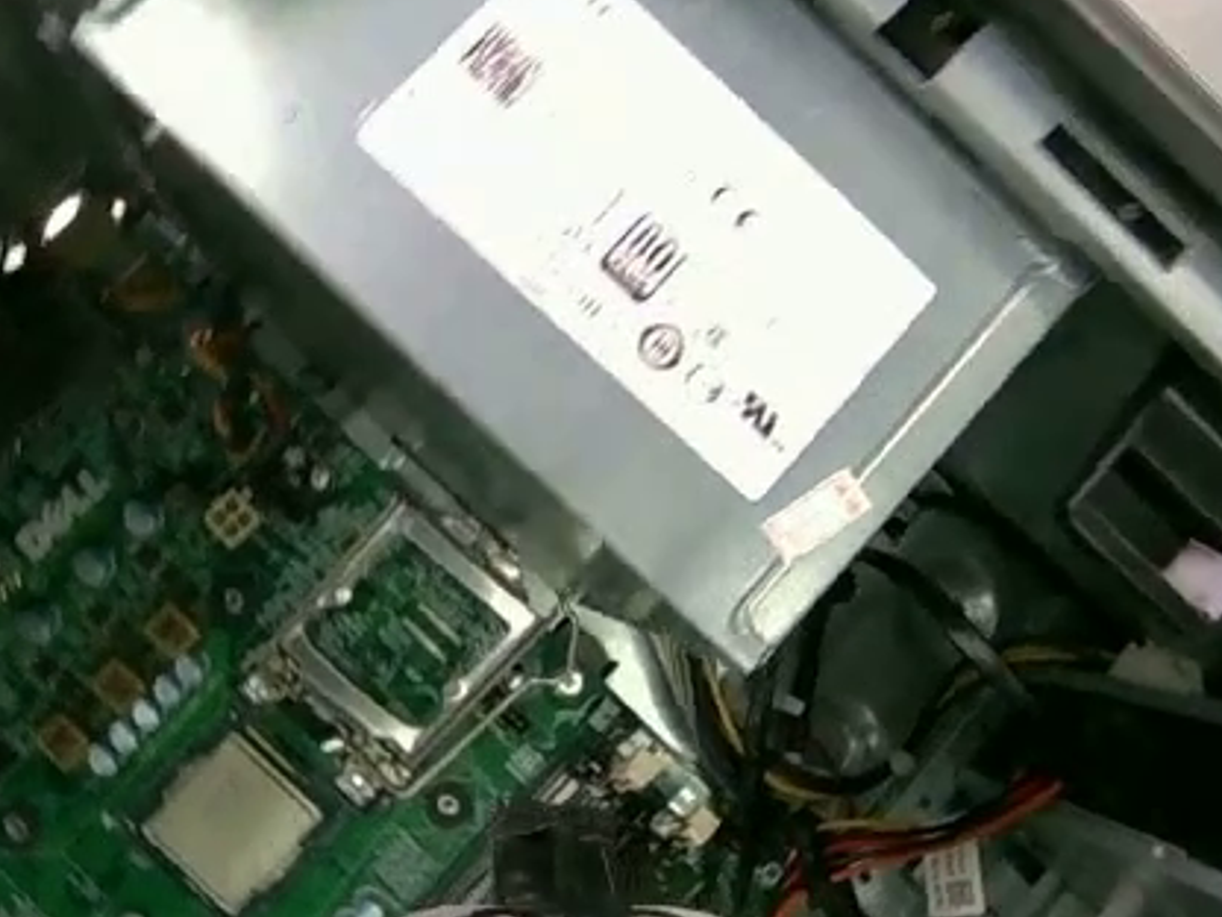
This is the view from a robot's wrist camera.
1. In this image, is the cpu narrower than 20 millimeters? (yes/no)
No.
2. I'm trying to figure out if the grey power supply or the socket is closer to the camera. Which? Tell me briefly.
The grey power supply, I think.
